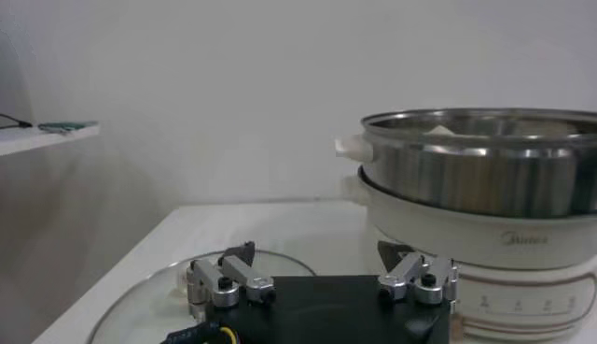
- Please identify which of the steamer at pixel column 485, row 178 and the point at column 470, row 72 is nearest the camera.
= steamer at pixel column 485, row 178
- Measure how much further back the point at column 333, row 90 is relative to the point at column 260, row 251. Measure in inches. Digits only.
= 6.1
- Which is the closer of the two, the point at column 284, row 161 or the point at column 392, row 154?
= point at column 392, row 154
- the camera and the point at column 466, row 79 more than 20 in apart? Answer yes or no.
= Yes
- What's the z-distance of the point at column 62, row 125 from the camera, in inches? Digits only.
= 22.0
